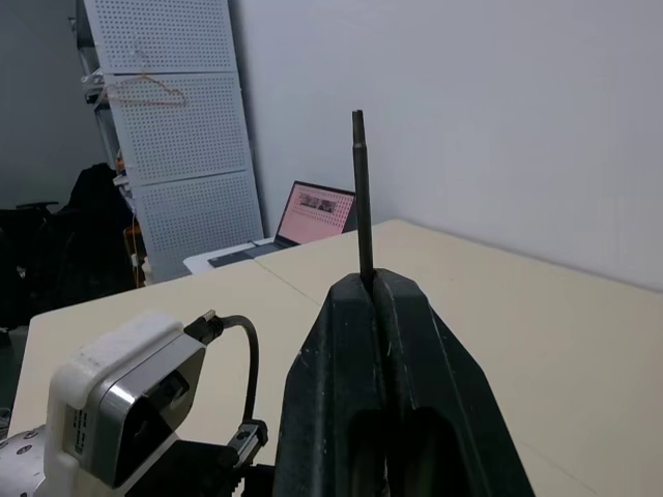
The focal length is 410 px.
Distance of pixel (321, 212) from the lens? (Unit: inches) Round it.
Pixel (321, 212) sits about 47in away.

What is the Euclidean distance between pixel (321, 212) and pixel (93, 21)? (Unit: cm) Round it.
The distance is about 89cm.

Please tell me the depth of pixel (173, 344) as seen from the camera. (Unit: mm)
Maybe 149mm.

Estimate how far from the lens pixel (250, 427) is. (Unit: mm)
The camera is 192mm from pixel (250, 427).

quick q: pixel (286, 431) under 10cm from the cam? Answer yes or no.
yes

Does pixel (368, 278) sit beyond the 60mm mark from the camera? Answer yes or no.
yes

